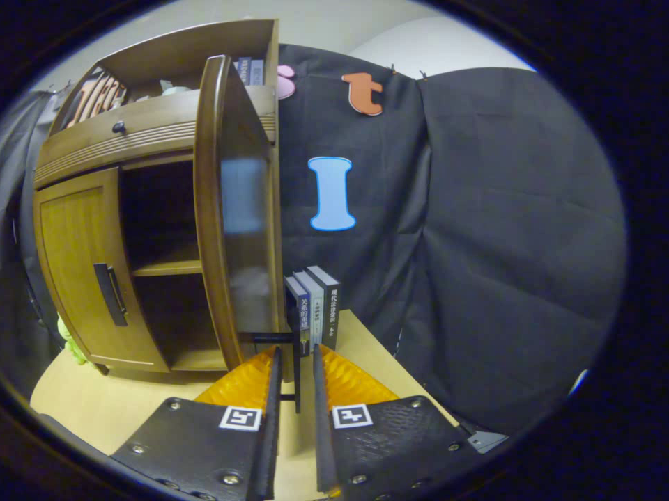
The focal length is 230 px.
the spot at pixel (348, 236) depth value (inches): 8.6
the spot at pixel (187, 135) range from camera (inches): 2.5
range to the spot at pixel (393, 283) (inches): 10.0
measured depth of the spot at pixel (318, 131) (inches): 7.3
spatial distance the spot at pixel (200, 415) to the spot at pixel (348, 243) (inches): 7.8
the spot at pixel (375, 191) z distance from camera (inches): 8.6
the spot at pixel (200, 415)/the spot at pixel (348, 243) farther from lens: spot at pixel (348, 243)
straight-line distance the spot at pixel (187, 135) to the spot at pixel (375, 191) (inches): 7.2
